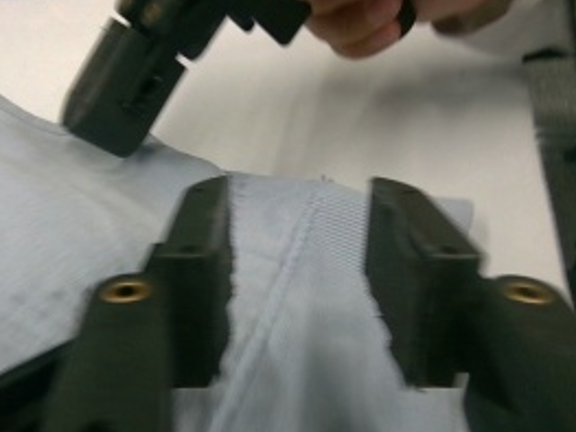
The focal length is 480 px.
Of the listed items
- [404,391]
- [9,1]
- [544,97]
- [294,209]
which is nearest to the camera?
[404,391]

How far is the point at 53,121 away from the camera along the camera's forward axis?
273mm

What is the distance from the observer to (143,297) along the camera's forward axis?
0.073 m

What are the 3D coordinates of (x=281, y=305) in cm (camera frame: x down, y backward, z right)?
(3.2, -17.0, -0.3)

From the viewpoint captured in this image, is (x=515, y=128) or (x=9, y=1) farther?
(x=9, y=1)

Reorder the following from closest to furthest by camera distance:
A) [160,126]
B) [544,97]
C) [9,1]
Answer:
1. [160,126]
2. [9,1]
3. [544,97]

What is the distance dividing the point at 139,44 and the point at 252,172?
82mm

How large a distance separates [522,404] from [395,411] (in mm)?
84

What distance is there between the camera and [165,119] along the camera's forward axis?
0.265m

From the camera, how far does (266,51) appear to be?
0.304 meters

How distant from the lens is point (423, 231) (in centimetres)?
8.6

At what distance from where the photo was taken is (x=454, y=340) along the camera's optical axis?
83 millimetres

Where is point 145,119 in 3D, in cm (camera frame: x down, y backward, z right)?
(-3.5, -17.0, -5.2)

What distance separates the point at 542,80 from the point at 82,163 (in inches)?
52.69

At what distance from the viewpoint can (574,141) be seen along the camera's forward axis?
3.642 feet

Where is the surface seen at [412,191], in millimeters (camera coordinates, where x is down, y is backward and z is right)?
(-5, -102, 26)

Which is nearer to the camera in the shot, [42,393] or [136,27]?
[42,393]

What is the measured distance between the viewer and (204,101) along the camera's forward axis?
0.892ft

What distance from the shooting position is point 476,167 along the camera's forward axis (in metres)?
0.212

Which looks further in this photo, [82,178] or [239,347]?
[82,178]

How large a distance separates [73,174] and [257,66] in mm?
128

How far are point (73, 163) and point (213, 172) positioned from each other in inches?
2.91

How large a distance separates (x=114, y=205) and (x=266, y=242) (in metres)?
0.075
